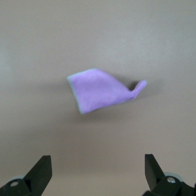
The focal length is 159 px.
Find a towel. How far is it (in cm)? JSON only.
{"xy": [100, 89], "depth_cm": 46.3}
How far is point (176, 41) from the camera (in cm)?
44.2
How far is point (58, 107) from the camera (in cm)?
48.8
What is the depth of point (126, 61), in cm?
45.7
